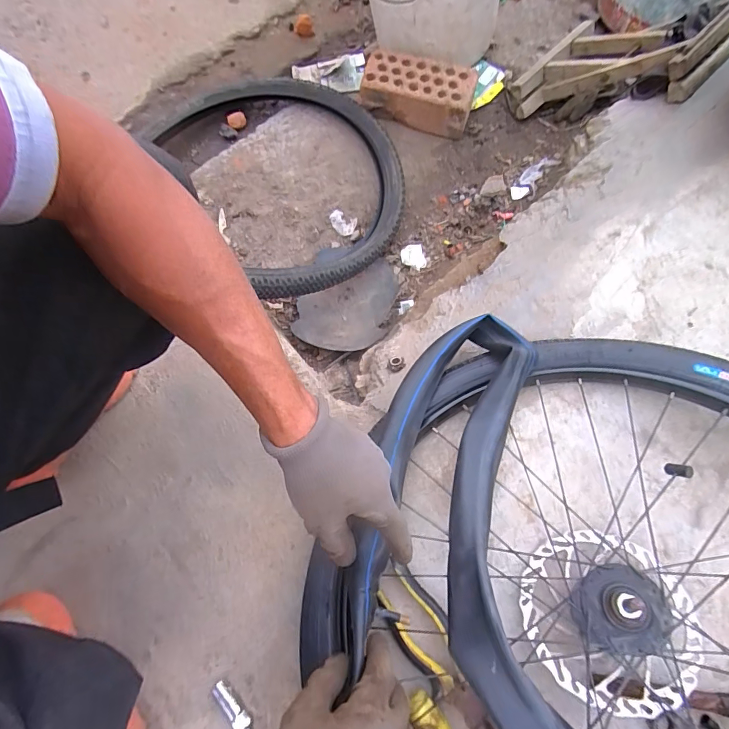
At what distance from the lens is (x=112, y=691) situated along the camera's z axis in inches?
14.62

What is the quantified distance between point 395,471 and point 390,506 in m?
0.099

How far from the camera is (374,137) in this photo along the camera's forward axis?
0.875 metres

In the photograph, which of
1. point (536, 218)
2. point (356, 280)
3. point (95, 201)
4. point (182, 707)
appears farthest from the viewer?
point (356, 280)

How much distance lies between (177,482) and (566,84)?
1018 millimetres

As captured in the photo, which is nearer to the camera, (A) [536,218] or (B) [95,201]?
(B) [95,201]

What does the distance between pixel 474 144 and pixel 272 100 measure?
18.13 inches

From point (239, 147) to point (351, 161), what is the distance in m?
0.253

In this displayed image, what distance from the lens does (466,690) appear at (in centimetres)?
40.2

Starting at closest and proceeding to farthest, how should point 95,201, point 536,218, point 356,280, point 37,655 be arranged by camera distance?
point 95,201 → point 37,655 → point 536,218 → point 356,280

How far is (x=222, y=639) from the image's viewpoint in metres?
0.462

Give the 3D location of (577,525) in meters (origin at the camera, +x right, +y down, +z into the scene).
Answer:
(0.231, 0.174, 0.448)

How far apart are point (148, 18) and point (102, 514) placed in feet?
3.769

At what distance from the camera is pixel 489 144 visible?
35.43 inches

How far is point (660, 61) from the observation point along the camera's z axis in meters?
0.679

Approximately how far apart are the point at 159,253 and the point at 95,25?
3.728 feet

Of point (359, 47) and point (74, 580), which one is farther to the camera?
point (359, 47)

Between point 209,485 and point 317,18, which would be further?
point 317,18

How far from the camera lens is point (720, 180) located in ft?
1.894

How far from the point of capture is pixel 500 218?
827 mm

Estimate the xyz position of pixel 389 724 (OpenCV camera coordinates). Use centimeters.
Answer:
(1.8, 26.4, 30.3)

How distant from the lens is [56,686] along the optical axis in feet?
1.110

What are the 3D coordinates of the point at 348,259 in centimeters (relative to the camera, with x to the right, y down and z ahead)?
(-2.8, -18.5, 72.9)
